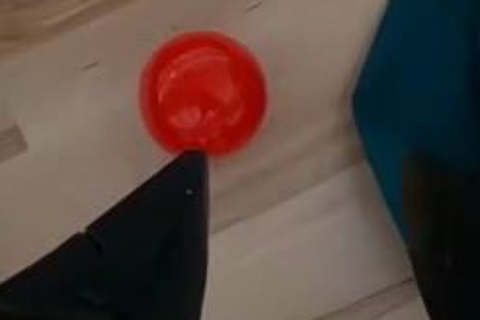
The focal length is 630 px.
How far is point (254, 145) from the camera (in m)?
0.296
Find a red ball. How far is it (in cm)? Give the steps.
Location: (203, 88)
Edges: (141, 93), (266, 93)
Size in pixels = 266 − 141 = 125 px
True size ≈ 5.1 cm
Depth = focal length × true size ÷ size in pixels = 630 × 5.1 ÷ 125 = 25.7 cm
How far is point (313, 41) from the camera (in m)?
0.297
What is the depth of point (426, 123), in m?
0.295
